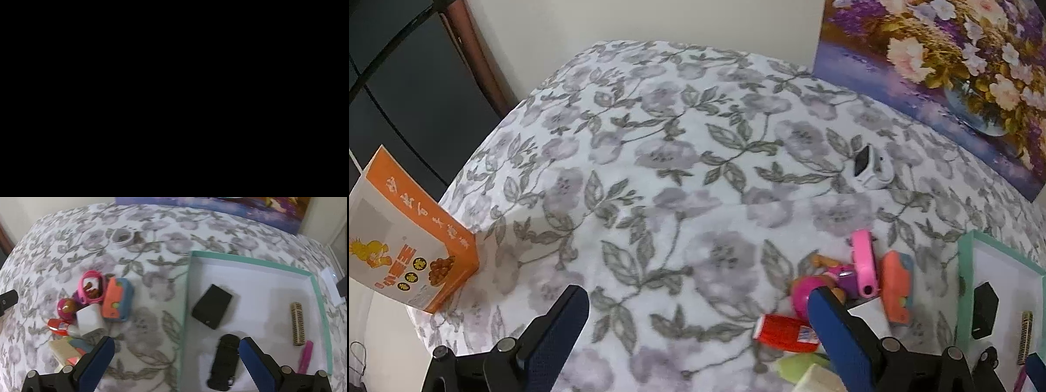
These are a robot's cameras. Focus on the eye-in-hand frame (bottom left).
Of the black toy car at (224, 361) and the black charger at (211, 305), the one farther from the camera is the black charger.
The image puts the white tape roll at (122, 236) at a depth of 31 centimeters.
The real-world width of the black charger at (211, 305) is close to 4 centimeters.
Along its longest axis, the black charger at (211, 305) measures 6 centimeters.
